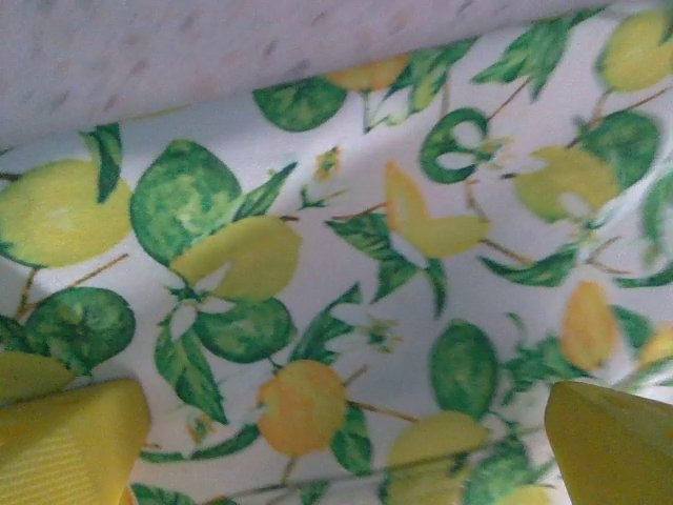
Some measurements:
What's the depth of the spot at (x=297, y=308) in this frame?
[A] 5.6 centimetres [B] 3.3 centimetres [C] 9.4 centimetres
C
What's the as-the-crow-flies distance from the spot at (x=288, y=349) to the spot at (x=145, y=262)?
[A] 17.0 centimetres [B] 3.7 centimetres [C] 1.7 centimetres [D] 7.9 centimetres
B
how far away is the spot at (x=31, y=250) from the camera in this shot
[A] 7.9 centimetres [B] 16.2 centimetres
A
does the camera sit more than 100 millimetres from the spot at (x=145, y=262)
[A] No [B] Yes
A
